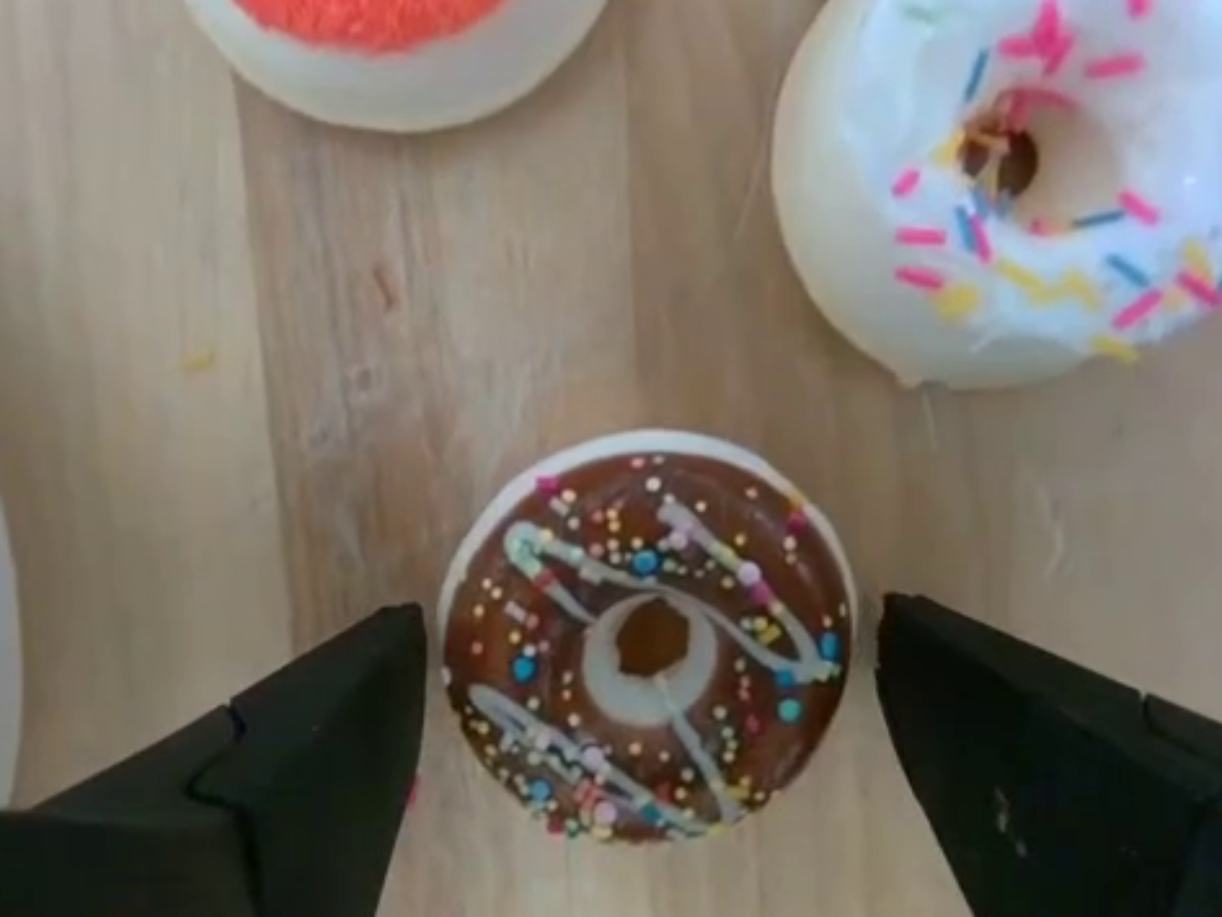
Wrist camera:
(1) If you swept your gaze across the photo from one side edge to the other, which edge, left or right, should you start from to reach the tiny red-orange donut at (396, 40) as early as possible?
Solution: left
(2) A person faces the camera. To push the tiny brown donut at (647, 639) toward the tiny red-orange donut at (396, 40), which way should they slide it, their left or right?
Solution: right
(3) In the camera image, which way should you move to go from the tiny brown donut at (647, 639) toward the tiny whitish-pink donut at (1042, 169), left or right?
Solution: right
